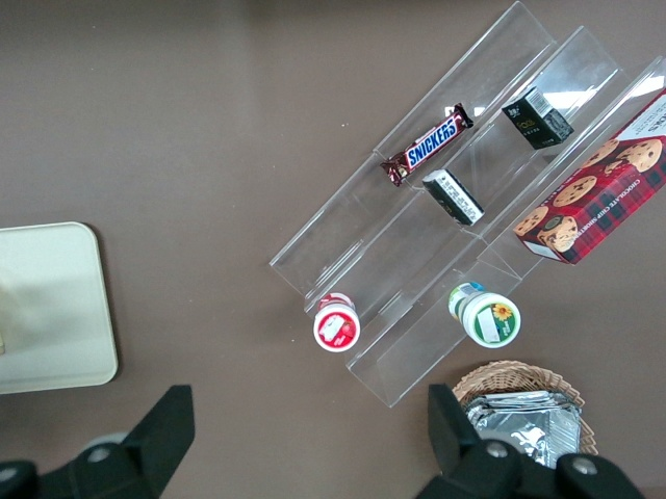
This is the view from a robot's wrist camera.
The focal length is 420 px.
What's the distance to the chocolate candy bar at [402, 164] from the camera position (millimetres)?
518 millimeters
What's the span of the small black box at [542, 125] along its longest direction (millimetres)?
71 millimeters
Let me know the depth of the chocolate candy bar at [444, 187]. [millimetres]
448 millimeters
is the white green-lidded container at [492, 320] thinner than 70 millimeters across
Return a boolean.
True
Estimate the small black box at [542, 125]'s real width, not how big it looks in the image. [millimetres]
43 millimeters
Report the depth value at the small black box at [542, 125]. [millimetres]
455 millimeters
